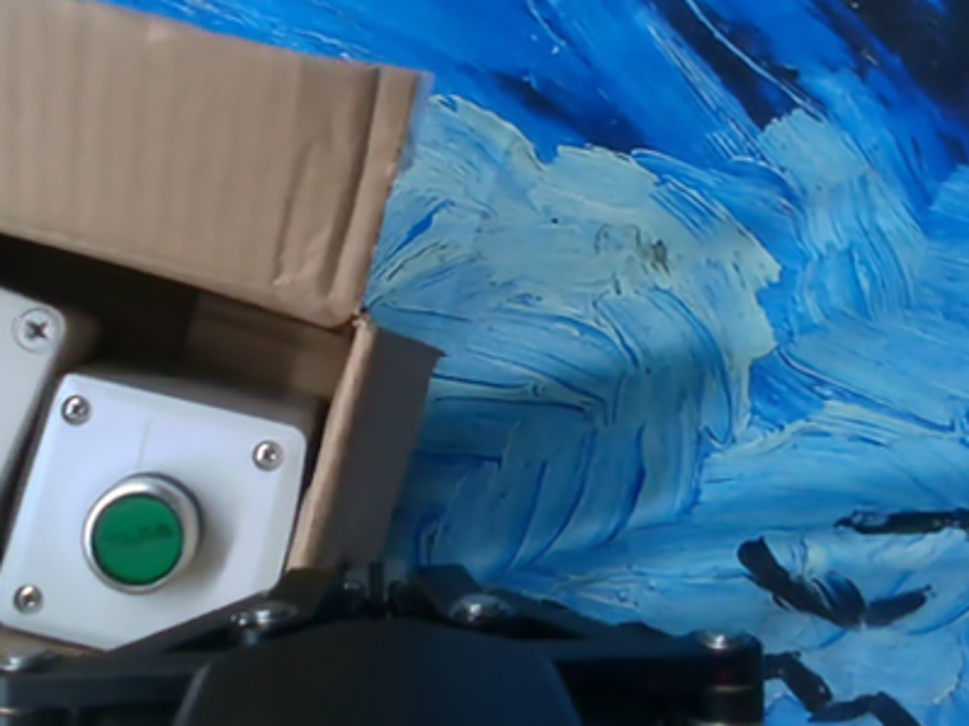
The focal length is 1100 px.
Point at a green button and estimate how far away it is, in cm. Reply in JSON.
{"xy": [134, 540], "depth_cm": 28.5}
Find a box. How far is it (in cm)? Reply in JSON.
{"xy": [168, 151], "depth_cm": 22.1}
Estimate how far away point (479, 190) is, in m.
0.381
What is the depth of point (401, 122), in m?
0.215
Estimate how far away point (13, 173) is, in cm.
22.8
